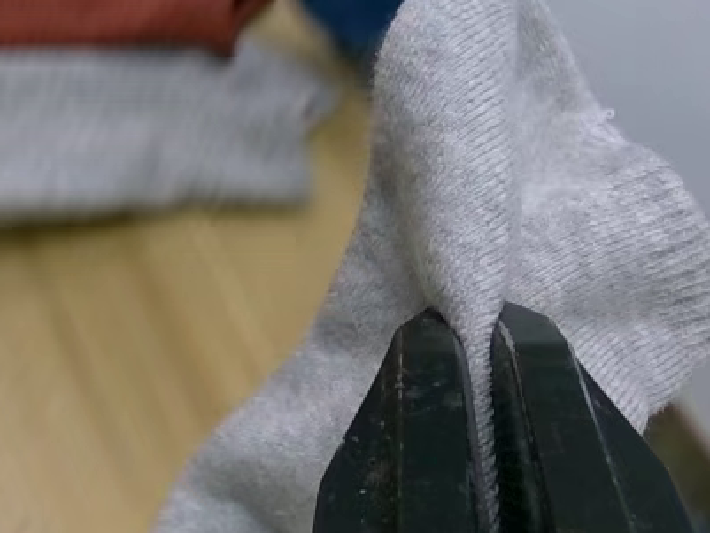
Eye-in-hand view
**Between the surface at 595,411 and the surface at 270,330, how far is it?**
0.183 m

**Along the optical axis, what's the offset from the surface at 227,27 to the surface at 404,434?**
-0.229 m

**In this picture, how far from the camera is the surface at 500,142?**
0.101 m

